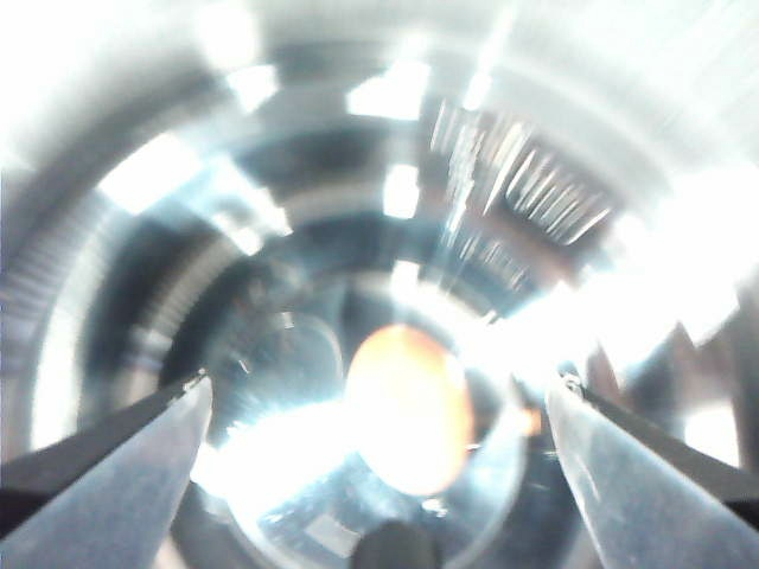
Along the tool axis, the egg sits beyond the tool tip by 0.082 m.
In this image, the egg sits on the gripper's right.
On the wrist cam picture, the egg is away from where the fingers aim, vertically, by 0.069 m down.
